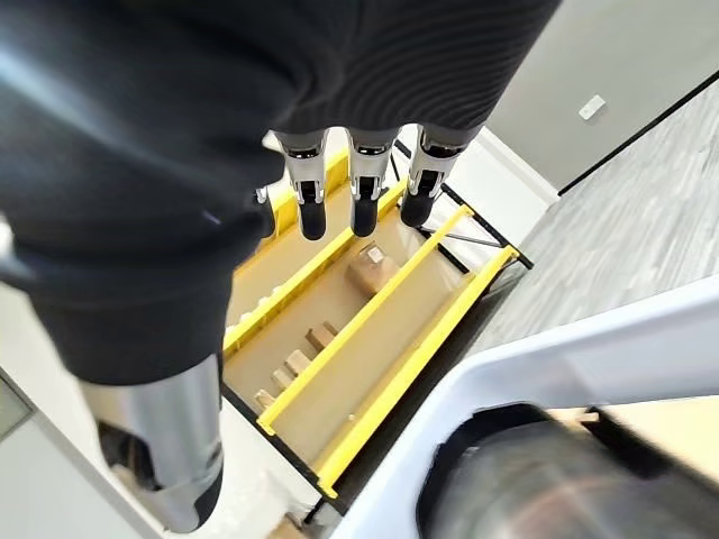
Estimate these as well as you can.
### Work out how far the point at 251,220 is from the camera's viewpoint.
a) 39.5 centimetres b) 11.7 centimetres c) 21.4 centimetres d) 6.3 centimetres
d

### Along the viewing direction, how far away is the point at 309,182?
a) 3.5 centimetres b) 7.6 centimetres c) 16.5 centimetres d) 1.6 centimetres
c

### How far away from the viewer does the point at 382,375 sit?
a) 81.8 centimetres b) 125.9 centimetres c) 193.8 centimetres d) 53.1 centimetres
b

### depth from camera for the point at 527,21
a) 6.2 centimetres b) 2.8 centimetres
a

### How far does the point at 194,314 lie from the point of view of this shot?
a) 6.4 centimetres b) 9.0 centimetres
a

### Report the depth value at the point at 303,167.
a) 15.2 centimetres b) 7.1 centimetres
a

